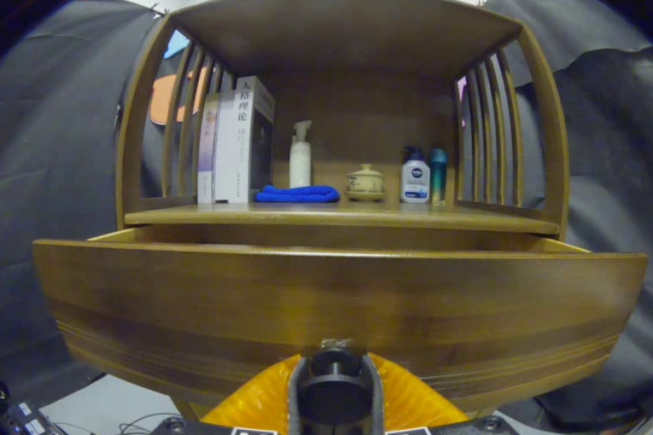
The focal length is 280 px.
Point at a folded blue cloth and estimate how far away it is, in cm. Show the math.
Position in the image: (297, 193)
Edges: (257, 193), (339, 193)
Size in pixels = 339 - 257 = 82 px
True size ≈ 14.1 cm
Distance from the camera = focal length · true size / size in pixels = 280 · 14.1 / 82 = 48.1 cm
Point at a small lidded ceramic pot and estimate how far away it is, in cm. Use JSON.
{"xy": [365, 182], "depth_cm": 50.9}
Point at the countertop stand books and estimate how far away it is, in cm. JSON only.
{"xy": [233, 142], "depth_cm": 40.9}
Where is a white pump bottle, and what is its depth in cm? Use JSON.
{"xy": [300, 155], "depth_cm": 53.1}
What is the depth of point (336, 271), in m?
0.139
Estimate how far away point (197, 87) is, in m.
0.358
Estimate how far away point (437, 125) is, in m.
0.549
